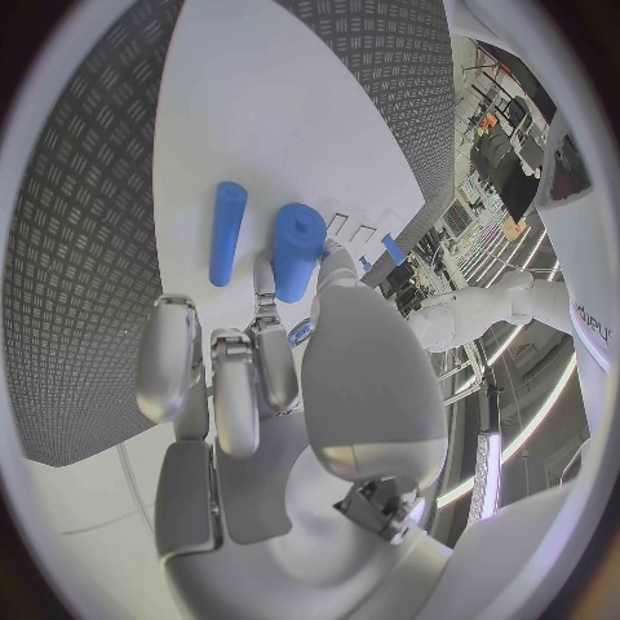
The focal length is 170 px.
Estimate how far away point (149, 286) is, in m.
0.081
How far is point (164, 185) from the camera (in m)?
0.052
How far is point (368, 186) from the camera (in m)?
0.135
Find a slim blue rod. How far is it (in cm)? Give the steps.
Pixel: (226, 233)
Edge pixels: (221, 285), (233, 182)
Apparent size = sqrt((233 - 221)^2 + (285 - 182)^2) = 104 px
Real size: about 4.9 cm
Distance = focal length * real size / apparent size = 170 * 4.9 / 104 = 8.0 cm
